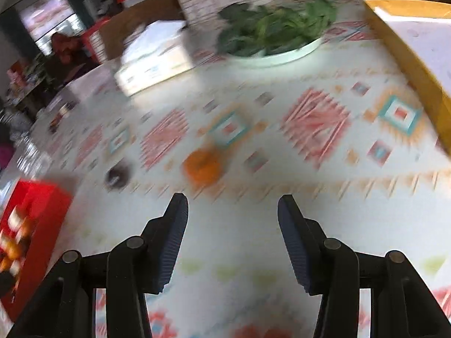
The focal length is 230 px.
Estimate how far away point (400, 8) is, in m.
0.27
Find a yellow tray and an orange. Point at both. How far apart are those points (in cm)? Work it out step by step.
Yellow tray: pixel (416, 76), depth ≈ 17.2 cm
Orange: pixel (203, 167), depth ≈ 19.0 cm
Gap in the image plane ≈ 23.5 cm
Depth gap = 19.0 − 17.2 = 1.8 cm
Total distance = √(gap in the image plane² + depth gap²) = √(23.5² + 1.8²) = 23.6 cm
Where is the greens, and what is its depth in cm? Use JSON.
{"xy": [272, 32], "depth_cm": 26.3}
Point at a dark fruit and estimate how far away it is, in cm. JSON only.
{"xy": [118, 175], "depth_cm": 23.4}
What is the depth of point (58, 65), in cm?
268.1
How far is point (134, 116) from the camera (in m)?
0.35
